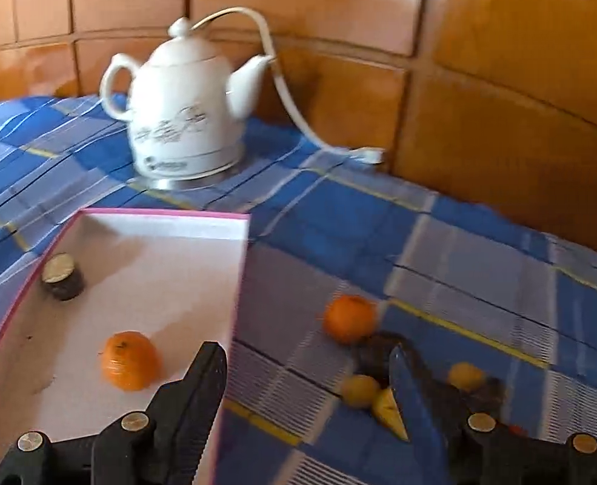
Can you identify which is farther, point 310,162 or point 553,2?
point 310,162

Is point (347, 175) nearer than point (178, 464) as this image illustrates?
No

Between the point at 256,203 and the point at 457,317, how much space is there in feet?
0.813

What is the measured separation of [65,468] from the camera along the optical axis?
0.189ft

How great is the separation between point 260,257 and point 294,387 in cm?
13.8

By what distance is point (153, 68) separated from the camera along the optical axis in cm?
37.7

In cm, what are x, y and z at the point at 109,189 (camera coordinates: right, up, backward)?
(-24.2, 6.9, -43.0)

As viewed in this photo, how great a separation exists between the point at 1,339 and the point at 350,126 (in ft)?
1.627

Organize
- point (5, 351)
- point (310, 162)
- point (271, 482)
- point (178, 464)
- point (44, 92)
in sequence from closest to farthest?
point (178, 464)
point (271, 482)
point (5, 351)
point (310, 162)
point (44, 92)

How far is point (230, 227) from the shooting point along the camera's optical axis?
0.351 m

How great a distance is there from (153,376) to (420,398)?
0.198 metres

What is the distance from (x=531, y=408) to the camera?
0.241m

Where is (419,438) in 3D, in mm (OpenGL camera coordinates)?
(30, -49, -80)

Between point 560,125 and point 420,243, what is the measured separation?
24.8 cm

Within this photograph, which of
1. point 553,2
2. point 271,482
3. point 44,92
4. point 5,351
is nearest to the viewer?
point 271,482

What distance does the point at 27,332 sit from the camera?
9.90 inches

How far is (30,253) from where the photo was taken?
12.78 inches

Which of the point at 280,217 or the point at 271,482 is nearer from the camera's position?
the point at 271,482

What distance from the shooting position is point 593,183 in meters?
0.378

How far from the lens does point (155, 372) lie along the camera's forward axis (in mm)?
229

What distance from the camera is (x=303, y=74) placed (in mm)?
505

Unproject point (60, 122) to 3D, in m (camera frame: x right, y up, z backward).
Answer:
(-0.494, 0.251, -0.629)

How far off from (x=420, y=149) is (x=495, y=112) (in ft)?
0.393
